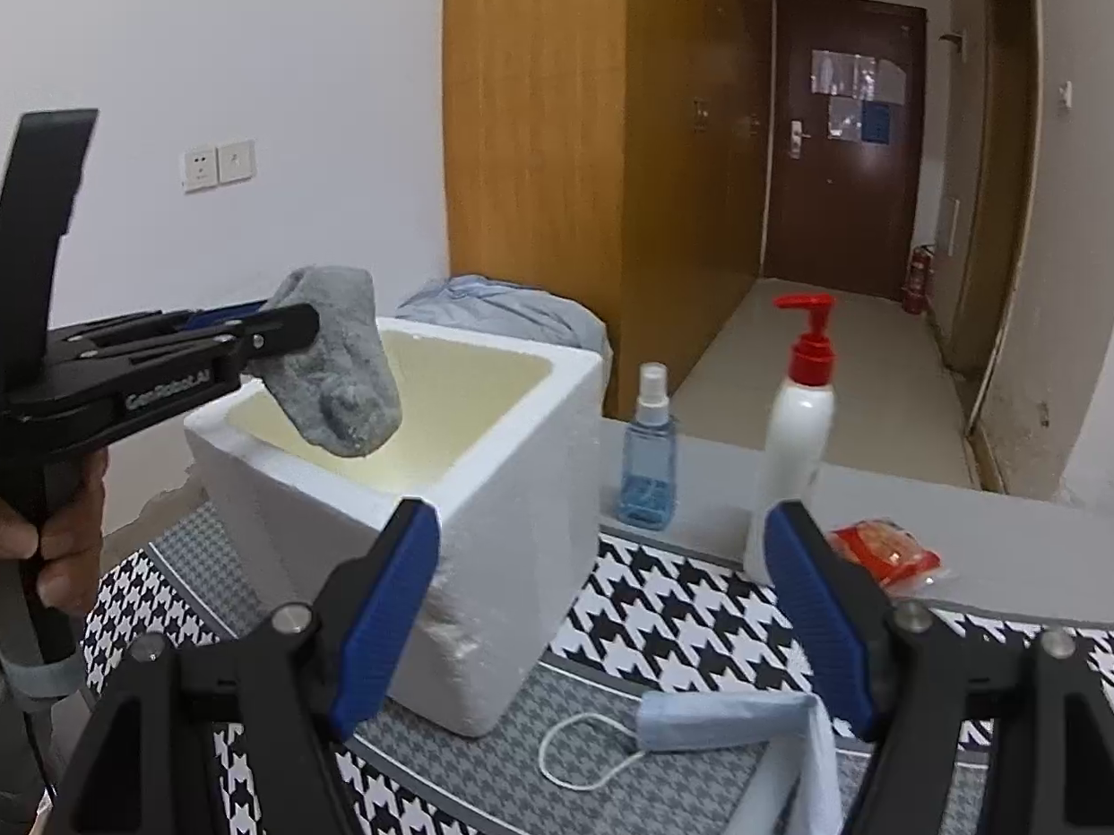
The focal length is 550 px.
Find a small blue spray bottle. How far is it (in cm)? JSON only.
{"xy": [650, 452], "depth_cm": 39.0}
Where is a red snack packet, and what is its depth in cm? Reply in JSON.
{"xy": [885, 548], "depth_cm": 34.3}
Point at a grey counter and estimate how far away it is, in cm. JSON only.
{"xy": [1040, 542], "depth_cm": 34.7}
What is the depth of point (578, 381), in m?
0.284
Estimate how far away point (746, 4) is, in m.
2.332
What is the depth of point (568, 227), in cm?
146.7
